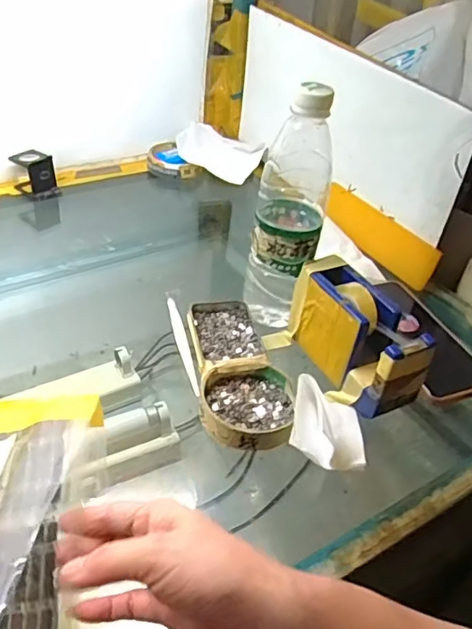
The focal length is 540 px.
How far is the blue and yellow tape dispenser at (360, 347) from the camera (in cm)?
47.9
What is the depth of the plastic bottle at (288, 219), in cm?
50.0
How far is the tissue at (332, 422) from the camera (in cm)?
43.3
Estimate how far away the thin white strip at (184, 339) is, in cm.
51.1
